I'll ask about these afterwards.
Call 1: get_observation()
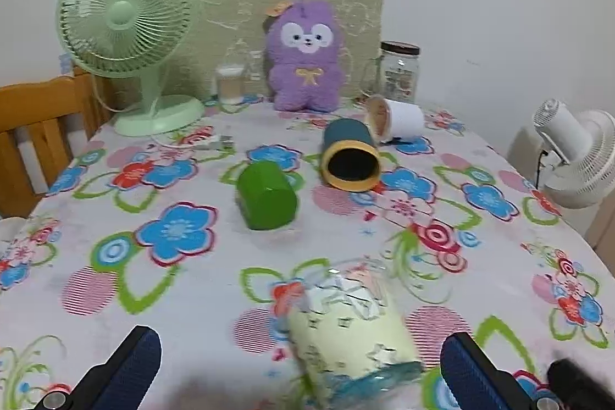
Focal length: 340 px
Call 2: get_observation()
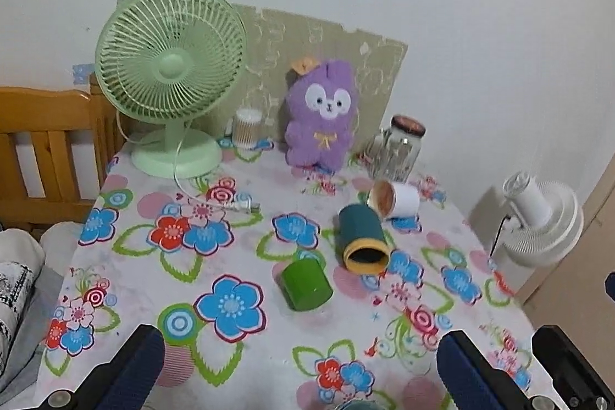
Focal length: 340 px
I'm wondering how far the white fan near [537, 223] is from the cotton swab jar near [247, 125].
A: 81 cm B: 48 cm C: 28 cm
A
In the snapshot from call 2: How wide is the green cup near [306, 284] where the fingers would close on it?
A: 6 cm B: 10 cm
A
